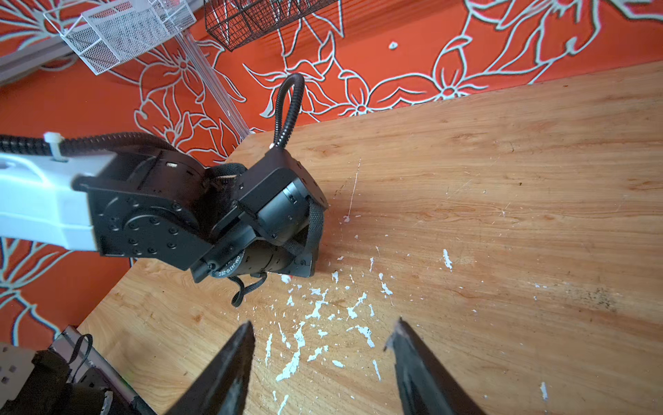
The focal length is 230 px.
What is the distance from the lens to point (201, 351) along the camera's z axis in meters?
0.364

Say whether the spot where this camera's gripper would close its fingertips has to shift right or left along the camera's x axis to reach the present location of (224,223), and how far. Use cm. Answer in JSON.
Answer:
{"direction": "left", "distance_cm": 8.3}

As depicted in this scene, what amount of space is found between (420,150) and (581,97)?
10.72 inches

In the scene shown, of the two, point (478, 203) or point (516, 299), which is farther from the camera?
point (478, 203)

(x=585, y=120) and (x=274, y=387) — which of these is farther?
(x=585, y=120)

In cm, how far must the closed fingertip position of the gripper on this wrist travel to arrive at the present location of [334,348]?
23.6

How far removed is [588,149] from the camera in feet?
1.106

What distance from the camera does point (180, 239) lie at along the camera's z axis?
0.595ft

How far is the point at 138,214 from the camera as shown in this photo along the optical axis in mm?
165

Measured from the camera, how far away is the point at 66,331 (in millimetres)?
531

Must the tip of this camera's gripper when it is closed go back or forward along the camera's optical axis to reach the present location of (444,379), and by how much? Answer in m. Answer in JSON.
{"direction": "back", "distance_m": 0.030}

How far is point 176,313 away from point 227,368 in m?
0.470

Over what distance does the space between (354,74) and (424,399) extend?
69.2 centimetres

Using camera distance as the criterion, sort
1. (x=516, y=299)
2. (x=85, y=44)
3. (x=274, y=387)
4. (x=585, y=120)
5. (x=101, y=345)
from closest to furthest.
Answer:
(x=516, y=299) < (x=274, y=387) < (x=585, y=120) < (x=101, y=345) < (x=85, y=44)

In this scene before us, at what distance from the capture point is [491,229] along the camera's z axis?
317 mm

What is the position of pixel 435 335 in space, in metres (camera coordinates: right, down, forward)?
(0.127, 0.143, 0.262)

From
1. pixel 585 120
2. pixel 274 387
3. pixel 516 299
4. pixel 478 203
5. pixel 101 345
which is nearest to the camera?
pixel 516 299

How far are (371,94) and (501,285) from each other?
548 millimetres

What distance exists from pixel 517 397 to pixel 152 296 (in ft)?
2.018

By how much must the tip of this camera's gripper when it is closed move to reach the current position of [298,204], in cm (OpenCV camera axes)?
(-2.1, -4.7, 10.9)

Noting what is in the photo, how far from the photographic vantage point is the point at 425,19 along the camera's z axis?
0.504 metres

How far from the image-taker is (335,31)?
588 mm

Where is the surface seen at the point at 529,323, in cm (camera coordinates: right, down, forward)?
(21.1, 11.8, 23.8)

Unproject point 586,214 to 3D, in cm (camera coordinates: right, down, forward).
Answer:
(32.2, 1.6, 28.4)

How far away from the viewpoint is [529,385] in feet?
0.691

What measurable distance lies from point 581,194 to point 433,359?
1.264ft

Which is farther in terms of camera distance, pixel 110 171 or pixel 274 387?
pixel 274 387
